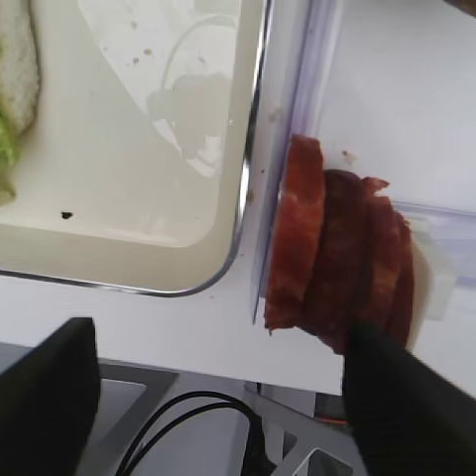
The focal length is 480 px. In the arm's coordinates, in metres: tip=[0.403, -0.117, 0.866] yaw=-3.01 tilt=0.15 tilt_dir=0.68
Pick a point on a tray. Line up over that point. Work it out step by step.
Tray: pixel (150, 170)
Going straight down, the gripper lands at: (245, 223)
Error right in the image ≈ -0.043 m
Error up in the image ≈ 0.013 m
Image right, in the arm's axes = (cos(yaw), sin(yaw)) = (cos(-3.01), sin(-3.01)) = (-0.991, -0.131)
Image up, in the arm's axes = (-sin(yaw), cos(yaw)) = (0.131, -0.991)
Move = error right * image right + error up * image up = -0.043 * (-0.991, -0.131) + 0.013 * (0.131, -0.991) = (0.044, -0.007) m
Target = tip + move = (0.403, -0.117) + (0.044, -0.007) = (0.447, -0.124) m
Distance to move = sqrt(0.044^2 + (-0.007)^2) = 0.045 m
Already lined up (within 0.02 m)? 0.045 >= 0.02, so no
